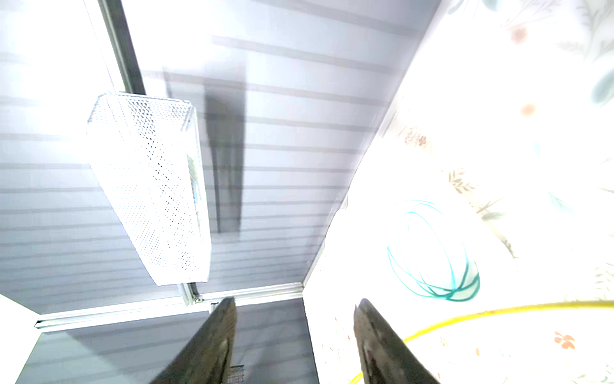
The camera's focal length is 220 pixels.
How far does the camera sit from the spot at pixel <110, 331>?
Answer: about 768 mm
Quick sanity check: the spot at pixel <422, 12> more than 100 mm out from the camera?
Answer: yes
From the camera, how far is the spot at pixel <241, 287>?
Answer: about 904 mm
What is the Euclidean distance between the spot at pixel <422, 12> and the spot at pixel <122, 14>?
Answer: about 422 mm
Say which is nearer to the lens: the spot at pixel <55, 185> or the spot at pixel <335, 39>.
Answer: the spot at pixel <335, 39>
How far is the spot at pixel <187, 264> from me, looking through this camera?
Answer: about 453 mm
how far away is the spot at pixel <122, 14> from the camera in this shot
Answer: about 269 mm
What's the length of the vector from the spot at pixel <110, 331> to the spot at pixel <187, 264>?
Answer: about 629 mm
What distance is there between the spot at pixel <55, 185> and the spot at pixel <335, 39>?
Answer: about 565 mm
